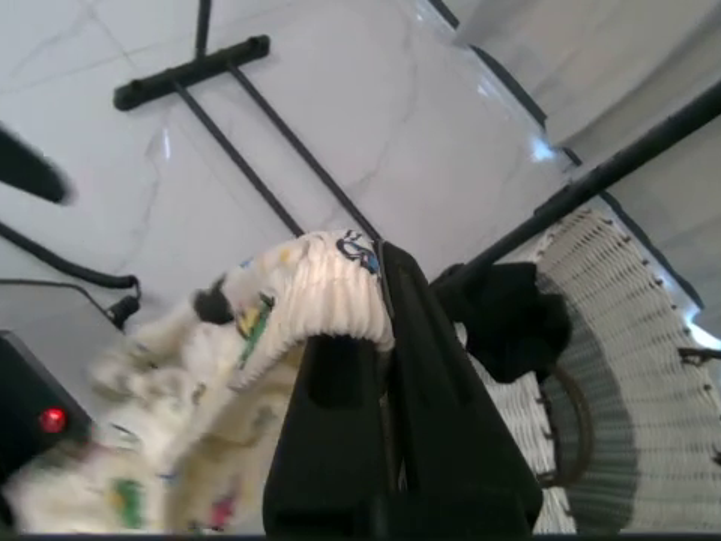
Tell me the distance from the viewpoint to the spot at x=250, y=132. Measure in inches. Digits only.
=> 43
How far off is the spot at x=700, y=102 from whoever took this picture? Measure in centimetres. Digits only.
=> 47
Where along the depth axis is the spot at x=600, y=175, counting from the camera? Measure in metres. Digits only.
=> 0.57
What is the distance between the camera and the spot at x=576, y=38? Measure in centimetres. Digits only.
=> 127
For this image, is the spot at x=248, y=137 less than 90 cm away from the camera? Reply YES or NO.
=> NO
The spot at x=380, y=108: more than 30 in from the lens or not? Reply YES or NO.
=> YES
